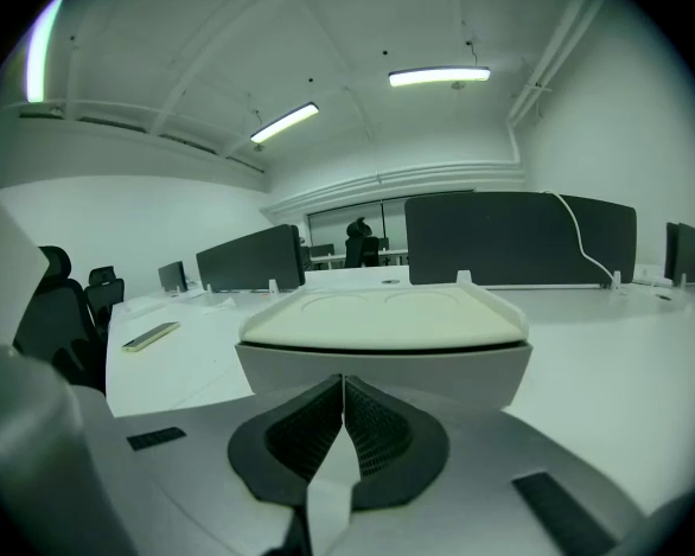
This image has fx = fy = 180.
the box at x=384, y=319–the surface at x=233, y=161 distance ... 451 cm
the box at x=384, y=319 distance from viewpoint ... 15 cm
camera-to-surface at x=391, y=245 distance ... 353 cm
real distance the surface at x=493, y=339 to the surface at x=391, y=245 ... 358 cm
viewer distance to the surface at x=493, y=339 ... 10 cm
